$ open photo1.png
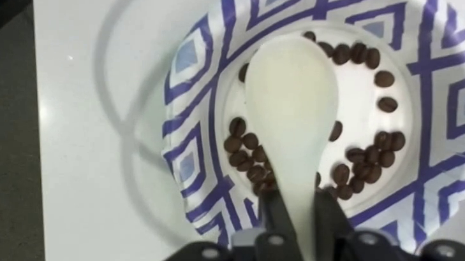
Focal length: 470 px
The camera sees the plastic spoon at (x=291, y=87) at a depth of 0.184 meters.
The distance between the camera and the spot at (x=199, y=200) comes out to 0.219 meters.
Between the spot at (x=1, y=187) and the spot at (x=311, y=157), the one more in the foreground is the spot at (x=311, y=157).
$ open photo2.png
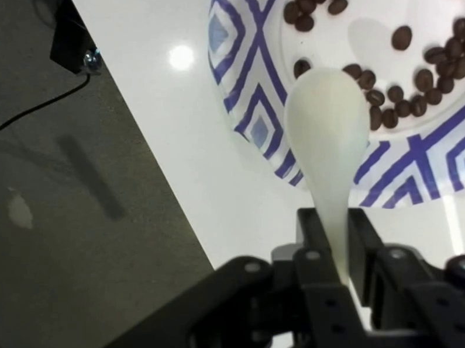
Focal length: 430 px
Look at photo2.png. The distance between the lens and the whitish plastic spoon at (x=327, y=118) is 0.158 meters.
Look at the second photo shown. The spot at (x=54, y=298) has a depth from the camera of 1.759 meters.
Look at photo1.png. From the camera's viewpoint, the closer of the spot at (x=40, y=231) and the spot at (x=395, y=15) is the spot at (x=395, y=15).
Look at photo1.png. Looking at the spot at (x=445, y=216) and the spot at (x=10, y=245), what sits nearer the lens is the spot at (x=445, y=216).
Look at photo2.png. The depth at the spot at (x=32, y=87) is 1.277 meters.
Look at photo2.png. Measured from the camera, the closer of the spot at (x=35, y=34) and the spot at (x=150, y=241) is the spot at (x=35, y=34).
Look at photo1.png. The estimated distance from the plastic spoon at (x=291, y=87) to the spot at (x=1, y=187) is 1.121 meters.
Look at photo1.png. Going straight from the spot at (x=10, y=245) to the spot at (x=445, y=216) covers 1.168 meters.
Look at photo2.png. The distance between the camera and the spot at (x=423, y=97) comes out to 0.213 meters.
